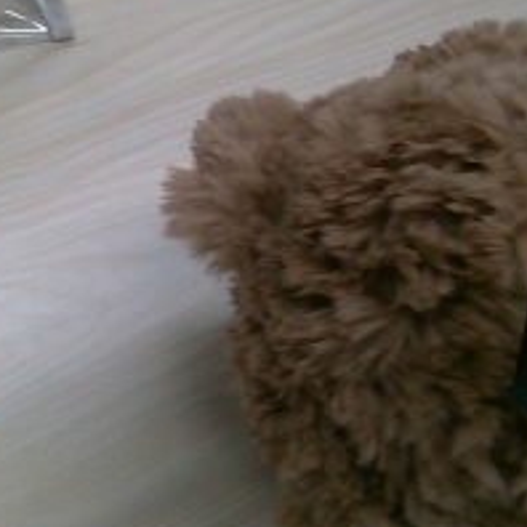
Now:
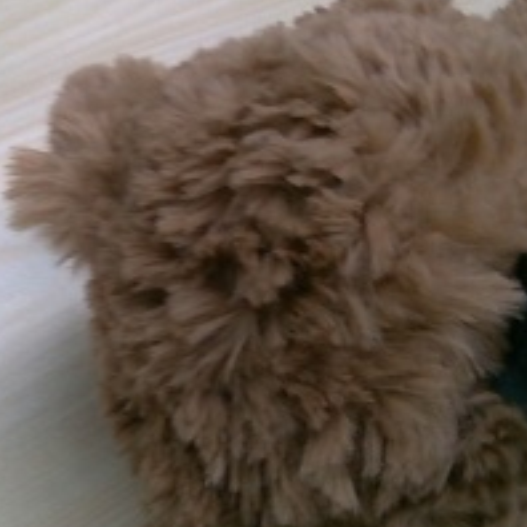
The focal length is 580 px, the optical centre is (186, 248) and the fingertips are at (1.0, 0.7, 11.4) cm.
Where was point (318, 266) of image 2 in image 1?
[476, 279]
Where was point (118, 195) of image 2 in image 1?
[271, 213]
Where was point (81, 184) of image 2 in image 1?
[236, 202]
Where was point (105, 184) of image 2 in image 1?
[256, 203]
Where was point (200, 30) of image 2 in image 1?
[300, 61]
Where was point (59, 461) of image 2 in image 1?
[180, 449]
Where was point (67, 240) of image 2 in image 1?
[216, 250]
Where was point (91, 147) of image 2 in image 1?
[244, 170]
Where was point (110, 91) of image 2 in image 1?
[256, 122]
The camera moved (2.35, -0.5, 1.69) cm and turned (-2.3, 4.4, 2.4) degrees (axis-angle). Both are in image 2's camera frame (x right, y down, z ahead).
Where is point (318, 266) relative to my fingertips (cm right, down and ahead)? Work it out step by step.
Same point in image 1: (476, 279)
Lens distortion: small
With the camera's turn undone = (476, 279) rotated by (2.3, -4.4, -2.4) degrees = (423, 244)
Shift in x = 423 - 318 = 105 px
Pixels from centre = 423 - 186 = 237 px
Depth = (focal length · move right - pixels from centre · move ahead) / shift = (580 · 2.35 - 237 · 1.69) / 105 = (1363 - 400.53) / 105 = 962.47 / 105 = 9.2 cm
Right of the camera = (x - centre x) · depth / focal length = (318 - 186) · 9.2 / 580 = 2.1 cm
Down from the camera = (y - centre y) · depth / focal length = (266 - 248) · 9.2 / 580 = 0.3 cm
Offset = (right, down, depth) - fingertips = (2.1, 0.3, 9.2) - (1.0, 0.7, 11.4) = (1.1, -0.4, -2.2) cm
Between the fingers? maybe
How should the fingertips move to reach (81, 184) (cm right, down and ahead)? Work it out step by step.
Same point in image 1: (236, 202)
Lens distortion: small
With the camera's turn undone = (236, 202) rotated by (2.3, -4.4, -2.4) degrees = (189, 178)
Shift in x = 189 - 81 = 108 px
Pixels from centre = 189 - 186 = 3 px
Depth = (focal length · move right - pixels from centre · move ahead) / shift = (580 · 2.35 - 3 · 1.69) / 108 = (1363 - 5.07) / 108 = 1357.93 / 108 = 12.6 cm
Right of the camera = (x - centre x) · depth / focal length = (81 - 186) · 12.6 / 580 = -2.3 cm
Down from the camera = (y - centre y) · depth / focal length = (184 - 248) · 12.6 / 580 = -1.4 cm
Offset = (right, down, depth) - fingertips = (-2.3, -1.4, 12.6) - (1.0, 0.7, 11.4) = (-3.3, -2.1, 1.2) cm
Between the fingers? no
